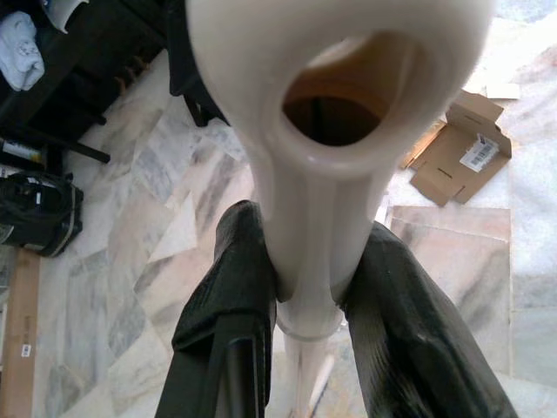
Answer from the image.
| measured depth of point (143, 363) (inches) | 44.1 |
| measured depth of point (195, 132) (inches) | 50.6 |
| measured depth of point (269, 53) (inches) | 2.4 |
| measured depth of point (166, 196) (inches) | 50.4 |
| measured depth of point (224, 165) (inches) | 45.5 |
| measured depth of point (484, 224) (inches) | 27.9 |
